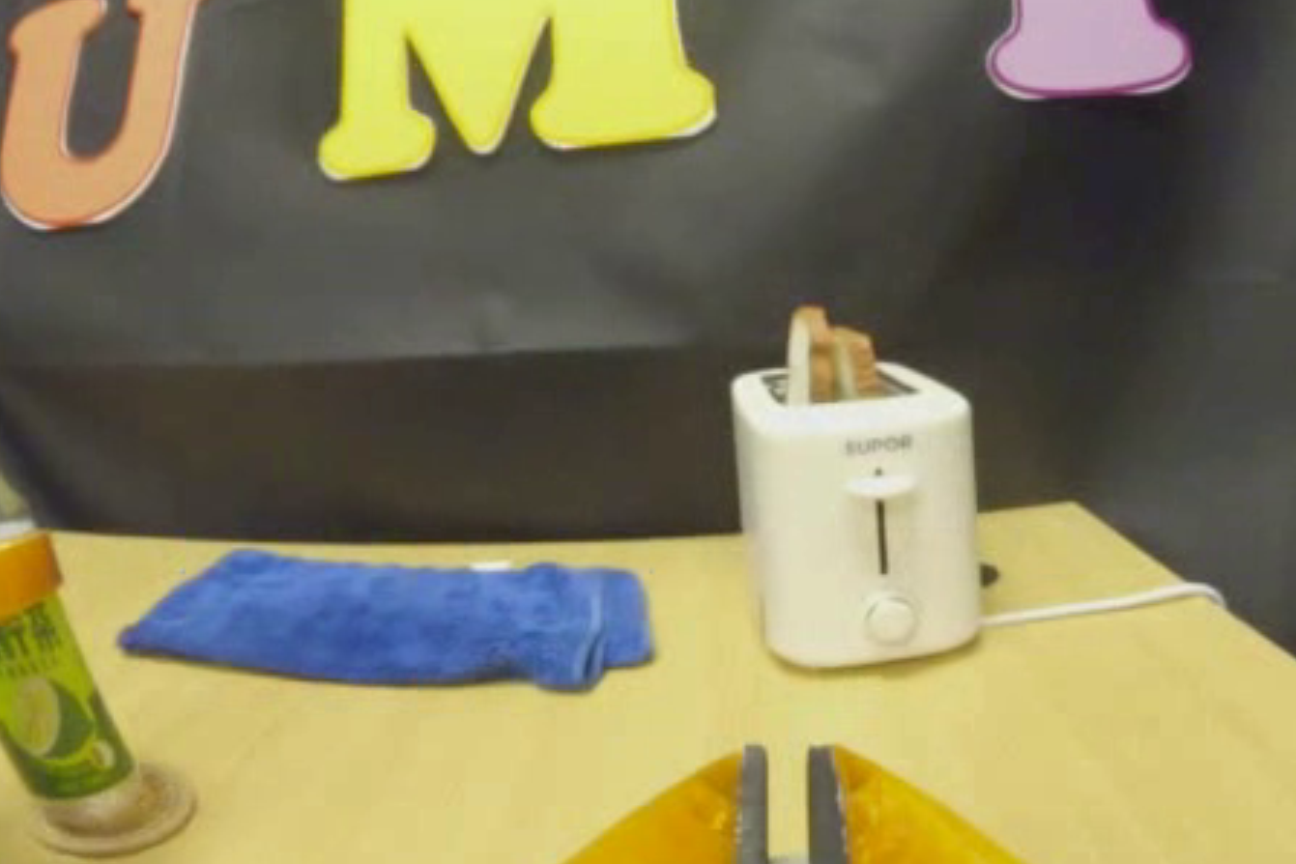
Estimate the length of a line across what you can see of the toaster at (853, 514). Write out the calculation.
Actual span: about 12.9 cm
Edges: (742, 522), (976, 507)
Apparent span = sqrt((976 - 742)^2 + (522 - 507)^2) = 234 px
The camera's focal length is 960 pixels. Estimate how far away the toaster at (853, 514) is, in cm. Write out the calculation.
Depth = focal length * actual span / apparent span = 960 * 12.9 / 234 = 52.9 cm
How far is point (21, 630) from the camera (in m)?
0.29
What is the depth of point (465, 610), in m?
0.62
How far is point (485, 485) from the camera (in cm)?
80.8
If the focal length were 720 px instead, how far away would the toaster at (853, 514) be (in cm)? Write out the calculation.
Depth = focal length * actual span / apparent span = 720 * 12.9 / 234 = 39.7 cm
